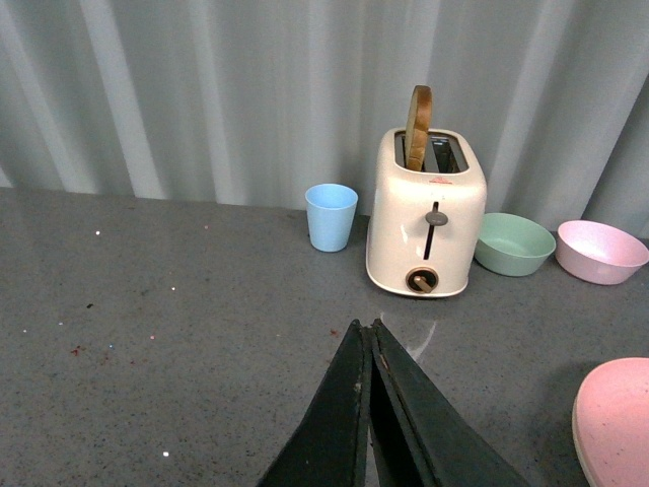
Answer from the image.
Q: Depth of the surface at x=107, y=22 minus depth of the surface at x=130, y=341?
a) 10.8 centimetres
b) 16.6 centimetres
A: a
Q: Depth of the surface at x=23, y=53 minus depth of the surface at x=609, y=51?
a) 8.3 centimetres
b) 5.8 centimetres
A: a
Q: Depth of the surface at x=124, y=83 minus depth of the surface at x=223, y=298?
a) 14.0 centimetres
b) 6.4 centimetres
c) 9.5 centimetres
A: c
Q: How far does the camera sit from the surface at x=399, y=25?
a) 54.9 centimetres
b) 97.3 centimetres
A: a
